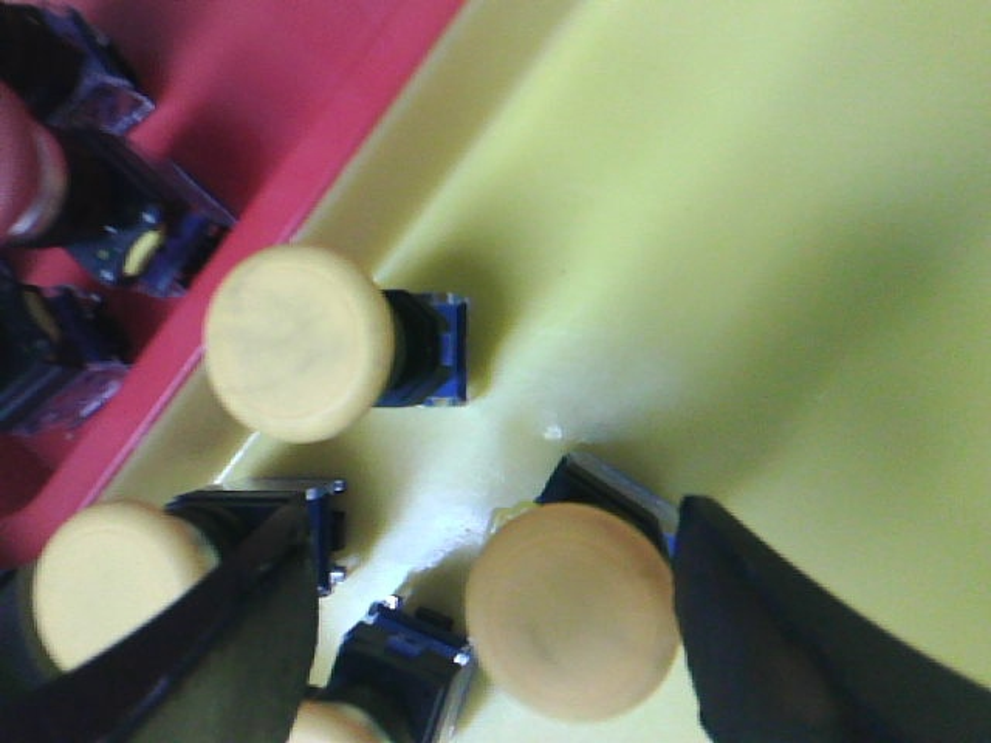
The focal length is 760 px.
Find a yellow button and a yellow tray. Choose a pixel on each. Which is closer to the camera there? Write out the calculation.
Yellow button: at (301, 333), depth ≈ 14.7 cm
Yellow tray: at (706, 217), depth ≈ 20.6 cm
Comparison: 14.7 < 20.6
Closer to the camera: yellow button
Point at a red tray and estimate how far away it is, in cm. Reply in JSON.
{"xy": [270, 89], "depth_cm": 23.2}
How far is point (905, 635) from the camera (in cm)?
19.1
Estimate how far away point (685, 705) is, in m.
0.201
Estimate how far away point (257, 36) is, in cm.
23.3
